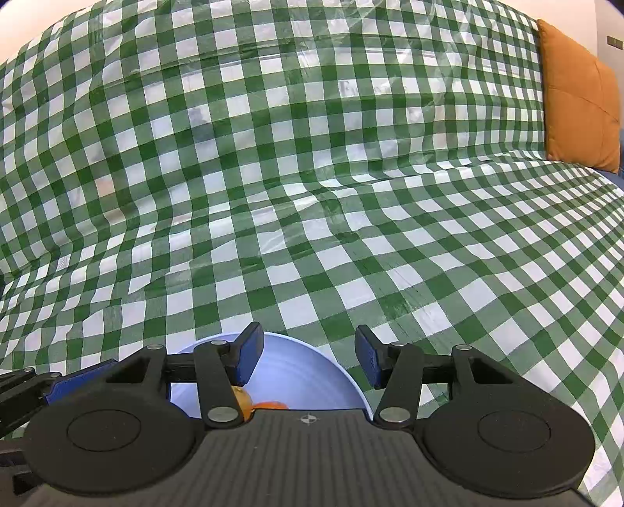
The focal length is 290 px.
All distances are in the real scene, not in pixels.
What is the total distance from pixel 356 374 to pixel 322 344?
4.2cm

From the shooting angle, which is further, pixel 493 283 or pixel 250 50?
pixel 250 50

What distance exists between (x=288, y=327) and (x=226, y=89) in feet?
1.157

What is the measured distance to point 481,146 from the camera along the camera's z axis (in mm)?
521

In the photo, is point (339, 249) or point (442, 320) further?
point (339, 249)

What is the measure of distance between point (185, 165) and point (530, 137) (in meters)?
0.801

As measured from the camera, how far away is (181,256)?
35.9 cm

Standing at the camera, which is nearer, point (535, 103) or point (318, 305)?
point (318, 305)

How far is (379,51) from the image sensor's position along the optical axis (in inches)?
15.50

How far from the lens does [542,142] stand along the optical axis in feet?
1.838

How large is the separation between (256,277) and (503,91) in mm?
674

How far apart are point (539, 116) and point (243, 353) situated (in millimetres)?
882

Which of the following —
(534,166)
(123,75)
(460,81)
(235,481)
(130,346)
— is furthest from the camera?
(534,166)

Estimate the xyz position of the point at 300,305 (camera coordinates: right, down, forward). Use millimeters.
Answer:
(-8, 44, 286)

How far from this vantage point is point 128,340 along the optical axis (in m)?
0.262

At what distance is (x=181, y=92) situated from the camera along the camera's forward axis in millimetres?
355

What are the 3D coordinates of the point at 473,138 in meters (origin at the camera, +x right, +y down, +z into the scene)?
(0.346, -0.258, 0.505)

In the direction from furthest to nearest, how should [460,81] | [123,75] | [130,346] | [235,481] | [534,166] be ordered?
[534,166] → [460,81] → [123,75] → [130,346] → [235,481]

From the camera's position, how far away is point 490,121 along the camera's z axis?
19.54 inches

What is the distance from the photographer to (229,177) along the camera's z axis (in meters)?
0.441

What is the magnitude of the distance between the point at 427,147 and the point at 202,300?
466 mm

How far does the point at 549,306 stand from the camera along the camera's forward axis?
24.8 cm

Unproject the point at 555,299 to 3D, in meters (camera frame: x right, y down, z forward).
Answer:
(0.297, 0.047, 0.256)
